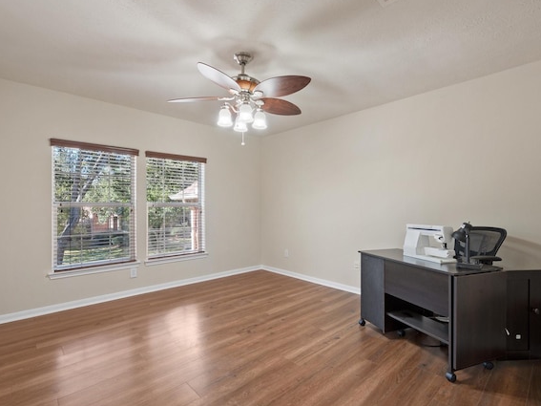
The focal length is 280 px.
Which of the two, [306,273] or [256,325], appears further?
[306,273]

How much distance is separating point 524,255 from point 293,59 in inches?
112

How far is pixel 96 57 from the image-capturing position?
2.59m

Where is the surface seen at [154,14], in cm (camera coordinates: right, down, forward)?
(-82, -133, 200)

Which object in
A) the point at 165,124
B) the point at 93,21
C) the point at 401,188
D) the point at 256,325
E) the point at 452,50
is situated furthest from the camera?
the point at 165,124

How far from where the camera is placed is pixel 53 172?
340 centimetres

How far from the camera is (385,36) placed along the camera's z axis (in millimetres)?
2255

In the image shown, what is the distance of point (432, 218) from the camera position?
329cm

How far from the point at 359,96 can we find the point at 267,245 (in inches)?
124

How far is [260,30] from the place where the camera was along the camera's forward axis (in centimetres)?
216

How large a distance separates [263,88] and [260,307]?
8.22 feet

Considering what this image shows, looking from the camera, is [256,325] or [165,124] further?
[165,124]

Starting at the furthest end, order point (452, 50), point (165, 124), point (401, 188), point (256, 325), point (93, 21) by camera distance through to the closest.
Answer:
point (165, 124) > point (401, 188) > point (256, 325) > point (452, 50) > point (93, 21)

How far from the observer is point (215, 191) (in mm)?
4868

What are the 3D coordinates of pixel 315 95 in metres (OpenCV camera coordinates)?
(0.55, -1.31, 3.42)

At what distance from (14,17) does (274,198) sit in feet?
13.1

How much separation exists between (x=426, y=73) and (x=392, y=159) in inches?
43.4

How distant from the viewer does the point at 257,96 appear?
2568mm

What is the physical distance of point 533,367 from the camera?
220cm

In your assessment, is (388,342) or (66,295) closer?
(388,342)

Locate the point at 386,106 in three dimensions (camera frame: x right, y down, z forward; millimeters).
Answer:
(1528, -1265, 3691)

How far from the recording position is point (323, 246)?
448cm

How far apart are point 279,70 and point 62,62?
6.75 ft
